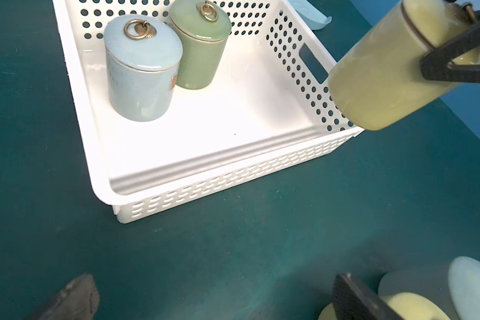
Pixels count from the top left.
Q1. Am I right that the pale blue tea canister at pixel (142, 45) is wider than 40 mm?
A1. yep

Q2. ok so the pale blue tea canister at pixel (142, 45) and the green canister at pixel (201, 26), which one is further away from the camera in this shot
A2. The green canister is further.

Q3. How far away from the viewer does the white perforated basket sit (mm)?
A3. Somewhere near 337 mm.

